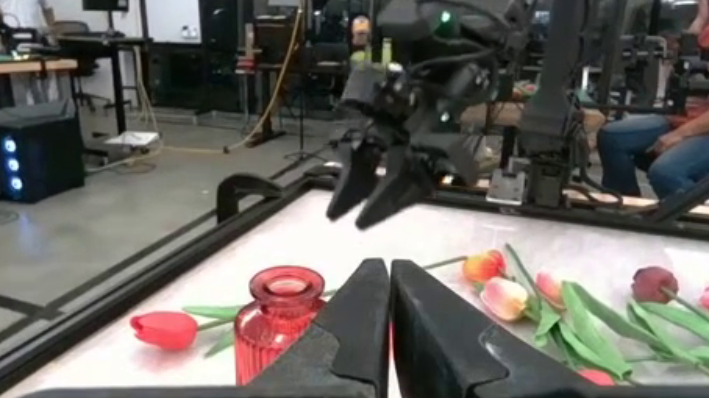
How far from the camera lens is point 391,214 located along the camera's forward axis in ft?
1.529

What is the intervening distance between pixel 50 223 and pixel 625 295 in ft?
9.824

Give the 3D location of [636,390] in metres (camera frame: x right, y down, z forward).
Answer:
(0.020, 0.014, 0.037)

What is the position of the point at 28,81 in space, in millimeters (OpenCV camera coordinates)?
(-2175, -782, 3289)

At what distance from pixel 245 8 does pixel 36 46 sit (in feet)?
6.949

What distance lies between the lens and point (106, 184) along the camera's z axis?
346.0cm

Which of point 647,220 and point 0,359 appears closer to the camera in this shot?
point 0,359

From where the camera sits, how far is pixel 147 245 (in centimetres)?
255.6

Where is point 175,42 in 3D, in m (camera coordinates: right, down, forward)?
(-1.906, -1.664, 5.314)

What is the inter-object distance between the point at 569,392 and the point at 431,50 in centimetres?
47.6

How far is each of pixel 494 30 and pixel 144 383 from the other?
1.459 feet

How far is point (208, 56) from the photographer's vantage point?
17.354 ft

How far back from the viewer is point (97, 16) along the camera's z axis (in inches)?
159.61

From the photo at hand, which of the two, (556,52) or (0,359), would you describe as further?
(556,52)

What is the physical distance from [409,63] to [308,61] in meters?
4.139

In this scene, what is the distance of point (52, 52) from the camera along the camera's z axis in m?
3.473

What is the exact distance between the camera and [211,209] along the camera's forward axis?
308.6cm

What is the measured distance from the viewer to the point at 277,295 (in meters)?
0.227

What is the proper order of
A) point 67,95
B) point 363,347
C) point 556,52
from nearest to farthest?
point 363,347, point 556,52, point 67,95

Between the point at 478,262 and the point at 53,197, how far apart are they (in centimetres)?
335.1

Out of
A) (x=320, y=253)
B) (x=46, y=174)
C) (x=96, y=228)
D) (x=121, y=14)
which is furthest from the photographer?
(x=121, y=14)

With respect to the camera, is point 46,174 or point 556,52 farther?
point 46,174

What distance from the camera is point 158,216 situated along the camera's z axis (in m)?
2.966
